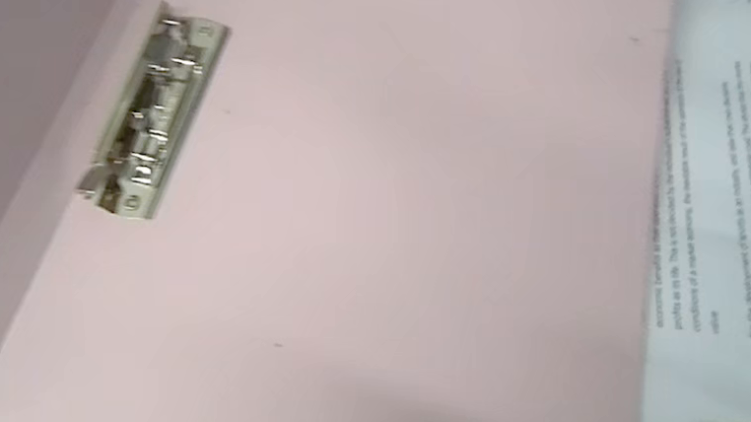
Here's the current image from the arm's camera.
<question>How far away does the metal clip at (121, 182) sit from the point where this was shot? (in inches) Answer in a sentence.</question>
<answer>The depth of the metal clip at (121, 182) is 10.4 inches.</answer>
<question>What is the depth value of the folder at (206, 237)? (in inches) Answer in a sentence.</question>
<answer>The z-distance from the camera to the folder at (206, 237) is 10.0 inches.</answer>
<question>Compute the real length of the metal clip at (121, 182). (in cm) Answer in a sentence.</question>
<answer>The longest side of the metal clip at (121, 182) is approximately 8.8 centimetres.</answer>
